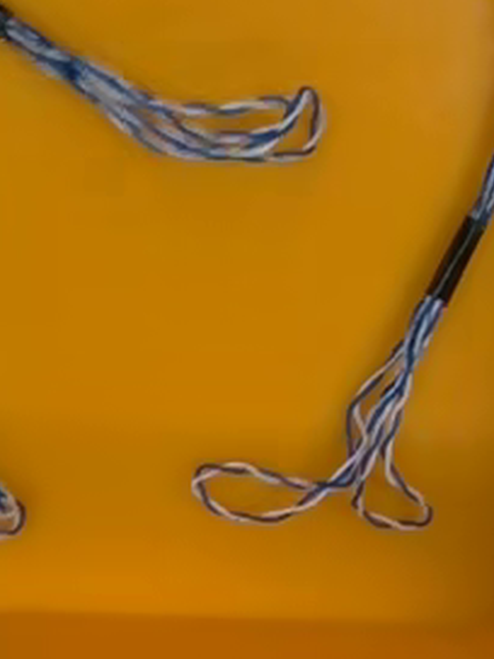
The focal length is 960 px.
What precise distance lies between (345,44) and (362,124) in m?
0.02

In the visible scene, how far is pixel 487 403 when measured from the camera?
0.730ft

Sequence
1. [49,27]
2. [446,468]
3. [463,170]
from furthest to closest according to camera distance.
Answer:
[446,468] > [463,170] > [49,27]

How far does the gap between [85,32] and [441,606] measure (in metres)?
0.16

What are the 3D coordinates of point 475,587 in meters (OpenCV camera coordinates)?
(0.058, 0.065, 0.238)

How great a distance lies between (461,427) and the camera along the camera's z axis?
0.22 metres

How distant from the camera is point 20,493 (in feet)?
0.70

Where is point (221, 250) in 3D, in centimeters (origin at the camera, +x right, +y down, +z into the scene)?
(-0.5, -1.6, 20.1)

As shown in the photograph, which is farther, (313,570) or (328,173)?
(313,570)

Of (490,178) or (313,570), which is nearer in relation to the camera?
(490,178)

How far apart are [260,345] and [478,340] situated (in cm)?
5.0

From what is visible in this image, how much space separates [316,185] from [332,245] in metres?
0.01

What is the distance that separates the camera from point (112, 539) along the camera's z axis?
8.63 inches

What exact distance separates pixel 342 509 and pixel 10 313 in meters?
0.09

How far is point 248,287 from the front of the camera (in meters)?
0.20

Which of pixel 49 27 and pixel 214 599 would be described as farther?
pixel 214 599

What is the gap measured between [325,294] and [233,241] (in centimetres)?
2.4

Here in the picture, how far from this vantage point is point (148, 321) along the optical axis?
0.669ft

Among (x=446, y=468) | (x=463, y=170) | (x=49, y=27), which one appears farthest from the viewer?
(x=446, y=468)

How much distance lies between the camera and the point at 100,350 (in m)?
0.20

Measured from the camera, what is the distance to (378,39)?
7.55 inches

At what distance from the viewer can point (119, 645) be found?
22.0 centimetres

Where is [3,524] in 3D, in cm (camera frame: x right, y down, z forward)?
(-5.4, 4.4, 21.4)
